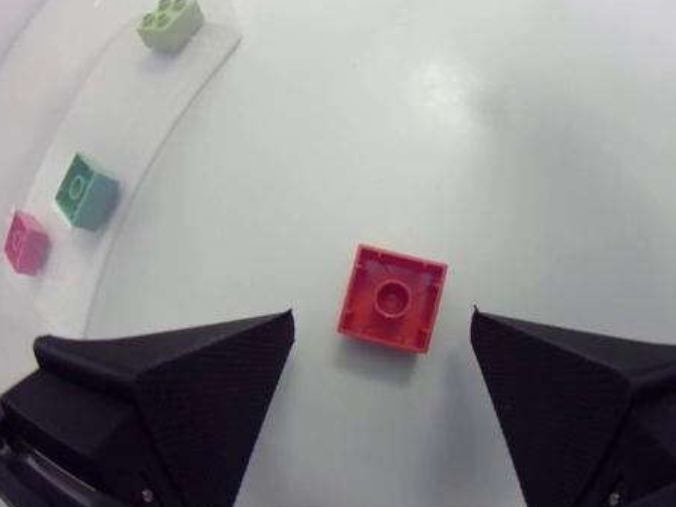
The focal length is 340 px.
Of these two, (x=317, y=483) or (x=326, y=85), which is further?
(x=326, y=85)

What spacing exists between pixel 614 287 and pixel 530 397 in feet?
0.337

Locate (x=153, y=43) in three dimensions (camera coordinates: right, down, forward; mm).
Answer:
(-137, -143, 182)

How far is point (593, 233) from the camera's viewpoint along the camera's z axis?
0.410ft

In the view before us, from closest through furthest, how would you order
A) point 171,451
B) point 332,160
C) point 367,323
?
point 171,451
point 367,323
point 332,160

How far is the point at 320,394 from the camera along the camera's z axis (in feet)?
0.445

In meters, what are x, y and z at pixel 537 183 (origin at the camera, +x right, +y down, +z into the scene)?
(0.089, -0.031, 0.132)

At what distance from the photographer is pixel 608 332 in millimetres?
118

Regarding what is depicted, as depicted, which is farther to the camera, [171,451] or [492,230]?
[492,230]

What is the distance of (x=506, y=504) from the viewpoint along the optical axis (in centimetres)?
11.4

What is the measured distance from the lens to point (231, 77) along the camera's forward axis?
164 millimetres

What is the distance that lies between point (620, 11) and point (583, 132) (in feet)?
0.457

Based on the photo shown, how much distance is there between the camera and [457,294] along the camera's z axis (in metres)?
0.132

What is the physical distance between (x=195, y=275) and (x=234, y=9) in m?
0.167

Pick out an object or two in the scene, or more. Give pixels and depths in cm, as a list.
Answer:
- red brick (393, 296): 12.0 cm

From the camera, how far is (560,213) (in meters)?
0.129

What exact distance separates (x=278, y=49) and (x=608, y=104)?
18.7cm

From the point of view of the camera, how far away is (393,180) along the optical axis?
5.62 inches
